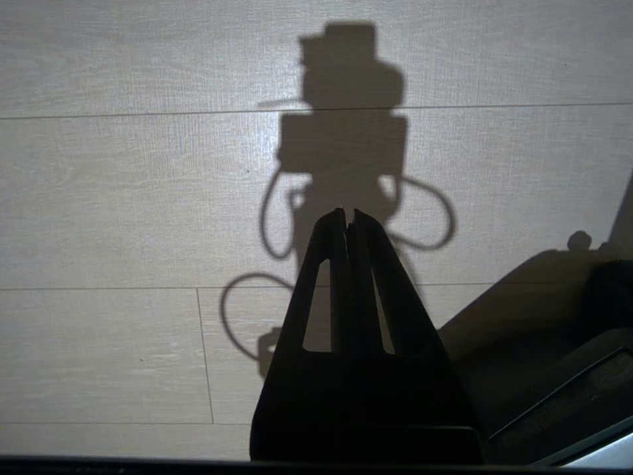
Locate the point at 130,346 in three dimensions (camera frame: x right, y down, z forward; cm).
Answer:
(-23.2, 13.6, 53.1)

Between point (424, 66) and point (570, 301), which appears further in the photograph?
point (570, 301)

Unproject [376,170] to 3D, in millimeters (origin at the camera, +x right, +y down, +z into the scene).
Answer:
(64, -71, 462)

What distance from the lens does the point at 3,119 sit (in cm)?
44.9

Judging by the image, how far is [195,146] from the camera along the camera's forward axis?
0.455m

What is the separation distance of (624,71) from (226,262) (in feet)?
1.496

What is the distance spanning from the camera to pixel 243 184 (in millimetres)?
467

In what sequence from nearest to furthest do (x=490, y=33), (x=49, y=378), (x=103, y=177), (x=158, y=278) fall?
(x=490, y=33) < (x=103, y=177) < (x=158, y=278) < (x=49, y=378)

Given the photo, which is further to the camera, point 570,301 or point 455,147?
point 570,301

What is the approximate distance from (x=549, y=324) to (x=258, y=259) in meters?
0.352

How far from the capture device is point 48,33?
1.390 ft

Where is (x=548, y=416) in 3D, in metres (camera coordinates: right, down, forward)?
(0.169, 0.130, 0.314)

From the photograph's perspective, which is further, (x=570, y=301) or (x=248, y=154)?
(x=570, y=301)

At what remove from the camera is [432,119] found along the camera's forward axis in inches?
17.61

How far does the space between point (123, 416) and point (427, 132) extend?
0.525 m

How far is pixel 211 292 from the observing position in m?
0.505

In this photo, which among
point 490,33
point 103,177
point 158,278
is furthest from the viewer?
point 158,278

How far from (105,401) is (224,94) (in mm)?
424

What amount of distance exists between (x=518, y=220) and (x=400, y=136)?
16.2cm

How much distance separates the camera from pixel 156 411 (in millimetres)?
564

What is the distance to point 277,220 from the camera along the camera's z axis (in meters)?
0.478

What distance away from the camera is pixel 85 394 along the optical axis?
0.558 meters

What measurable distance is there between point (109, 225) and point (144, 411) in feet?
0.846
